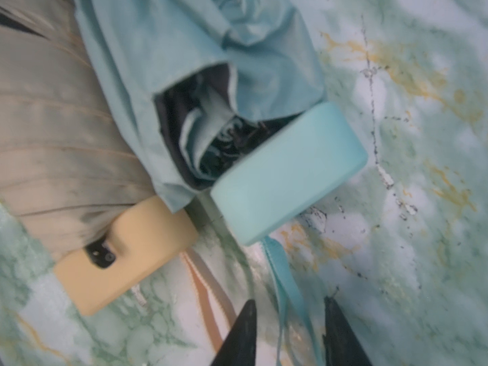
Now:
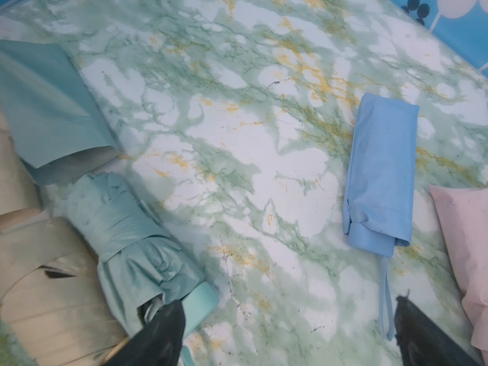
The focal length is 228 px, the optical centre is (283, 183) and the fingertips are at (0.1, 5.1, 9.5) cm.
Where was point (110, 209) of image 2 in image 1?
out of view
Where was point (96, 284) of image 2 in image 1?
[93, 71]
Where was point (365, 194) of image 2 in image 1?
out of view
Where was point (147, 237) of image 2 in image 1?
out of view
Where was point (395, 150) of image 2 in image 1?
out of view
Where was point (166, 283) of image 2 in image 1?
[246, 51]
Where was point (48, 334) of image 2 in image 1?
out of view
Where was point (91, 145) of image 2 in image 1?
out of view
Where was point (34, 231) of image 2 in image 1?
out of view
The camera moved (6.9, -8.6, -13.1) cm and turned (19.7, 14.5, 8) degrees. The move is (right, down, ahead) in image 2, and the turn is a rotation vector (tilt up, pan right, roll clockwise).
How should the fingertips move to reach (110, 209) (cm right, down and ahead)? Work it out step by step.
Match in image 1: out of view, so can't triangulate
Depth: about 21.4 cm
Right of the camera: about -16.3 cm
Down from the camera: about 2.3 cm
From the fingertips = (right, down, depth) - fingertips = (-16.3, 2.3, 21.4) - (0.1, 5.1, 9.5) = (-16.4, -2.8, 11.9) cm
Between the fingers? no
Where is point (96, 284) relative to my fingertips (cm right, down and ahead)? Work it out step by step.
Match in image 1: (93, 71)
Lens distortion: small
With the camera's turn undone = (93, 71) rotated by (-19.7, -14.5, -8) degrees = (-17, 174)
Shift in x = -17 - 96 = -113 px
Pixels from centre = -17 - 283 = -300 px
Depth = (focal length * move right - pixels from centre * move ahead) / shift = (228 * 6.9 - (-300) * (-13.1)) / (-113) = (1573.2 - 3930) / (-113) = -2356.8 / (-113) = 20.9 cm
Right of the camera: about -17.2 cm
Down from the camera: about 8.7 cm
From the fingertips = (right, down, depth) - fingertips = (-17.2, 8.7, 20.9) - (0.1, 5.1, 9.5) = (-17.3, 3.6, 11.4) cm
Between the fingers? no
